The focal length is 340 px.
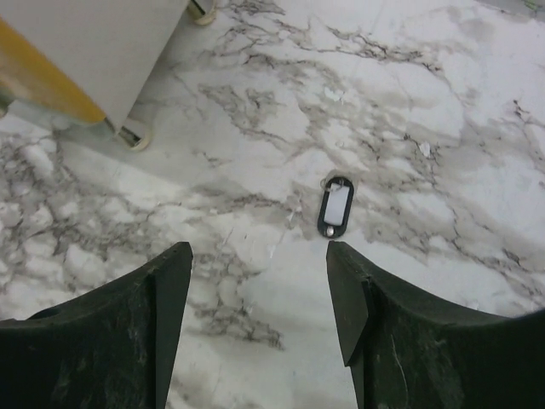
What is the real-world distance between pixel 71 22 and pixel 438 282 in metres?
0.26

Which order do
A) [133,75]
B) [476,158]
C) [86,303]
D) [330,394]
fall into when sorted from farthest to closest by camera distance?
[476,158] → [330,394] → [133,75] → [86,303]

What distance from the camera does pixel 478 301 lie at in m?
0.24

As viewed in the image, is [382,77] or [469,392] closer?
[469,392]

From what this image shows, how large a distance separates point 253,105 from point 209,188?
0.259ft

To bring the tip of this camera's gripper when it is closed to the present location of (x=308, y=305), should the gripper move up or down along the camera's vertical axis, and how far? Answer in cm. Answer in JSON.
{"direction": "down", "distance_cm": 5.4}

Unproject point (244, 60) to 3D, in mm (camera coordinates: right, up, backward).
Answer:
(-25, 125, -287)

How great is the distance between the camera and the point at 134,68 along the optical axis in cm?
18.9

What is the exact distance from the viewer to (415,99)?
0.27 metres

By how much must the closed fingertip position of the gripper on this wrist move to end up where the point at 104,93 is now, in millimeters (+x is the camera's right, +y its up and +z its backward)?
(-78, 75, -18)

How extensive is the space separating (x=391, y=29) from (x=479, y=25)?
73 millimetres

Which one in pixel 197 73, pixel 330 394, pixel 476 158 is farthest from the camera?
pixel 197 73

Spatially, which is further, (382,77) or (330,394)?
(382,77)

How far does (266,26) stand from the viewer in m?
0.29

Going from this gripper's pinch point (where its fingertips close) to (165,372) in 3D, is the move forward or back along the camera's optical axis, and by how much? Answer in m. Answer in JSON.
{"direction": "back", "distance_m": 0.038}

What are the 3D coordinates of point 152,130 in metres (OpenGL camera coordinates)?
(-0.101, 0.063, -0.279)

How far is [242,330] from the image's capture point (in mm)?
244

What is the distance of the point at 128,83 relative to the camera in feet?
0.62

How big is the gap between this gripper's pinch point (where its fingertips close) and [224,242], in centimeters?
11.3

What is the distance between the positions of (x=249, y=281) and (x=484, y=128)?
0.22m

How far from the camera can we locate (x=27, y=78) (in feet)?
0.47

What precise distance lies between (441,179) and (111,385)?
0.25 m

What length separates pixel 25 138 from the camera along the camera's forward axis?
286 mm

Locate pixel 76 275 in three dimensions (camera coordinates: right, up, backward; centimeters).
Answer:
(-15.4, -5.4, -25.9)

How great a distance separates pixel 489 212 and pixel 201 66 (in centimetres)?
26.0

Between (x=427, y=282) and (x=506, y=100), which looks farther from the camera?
(x=506, y=100)

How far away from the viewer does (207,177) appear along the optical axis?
268 mm
